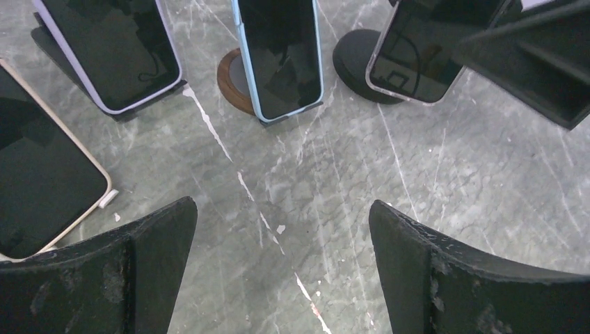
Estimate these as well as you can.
To line the gripper up with the dark phone located at (x=433, y=24), it needs to move 12.3 cm to the right.
In the pointing direction, the distance still to close between the jaws and the phone stand located at (x=42, y=36) is 18.5 cm.
For the fingers to line up with the blue-cased phone located at (x=275, y=24), the hand should shift 1.1 cm to the left.
Depth-wise, along the approach, the blue-cased phone located at (x=275, y=24) lies in front of the fingers by 16.9 cm.
